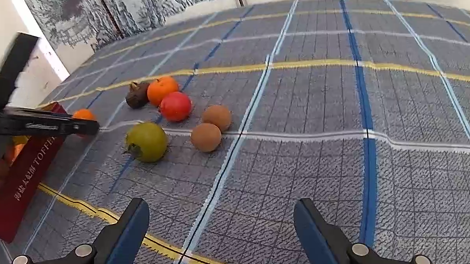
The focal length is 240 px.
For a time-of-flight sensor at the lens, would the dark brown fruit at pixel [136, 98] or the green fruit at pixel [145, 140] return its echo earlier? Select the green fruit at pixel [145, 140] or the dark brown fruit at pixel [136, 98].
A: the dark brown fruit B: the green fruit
B
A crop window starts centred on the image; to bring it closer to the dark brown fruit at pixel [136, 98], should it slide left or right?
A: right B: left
B
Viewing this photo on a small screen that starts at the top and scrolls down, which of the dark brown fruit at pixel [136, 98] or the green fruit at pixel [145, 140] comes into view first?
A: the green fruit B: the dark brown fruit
B
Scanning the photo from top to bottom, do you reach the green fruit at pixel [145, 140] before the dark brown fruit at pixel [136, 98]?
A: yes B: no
B
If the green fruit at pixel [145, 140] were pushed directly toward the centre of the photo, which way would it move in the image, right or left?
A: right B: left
A
